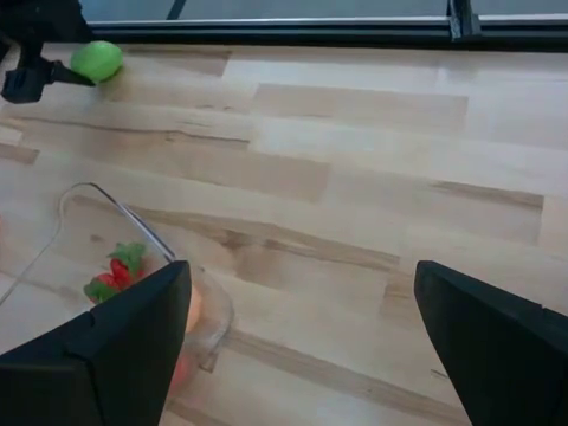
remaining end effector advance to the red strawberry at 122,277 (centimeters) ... 23.7
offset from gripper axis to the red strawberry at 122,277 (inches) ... left by 6.5, then down by 5.4
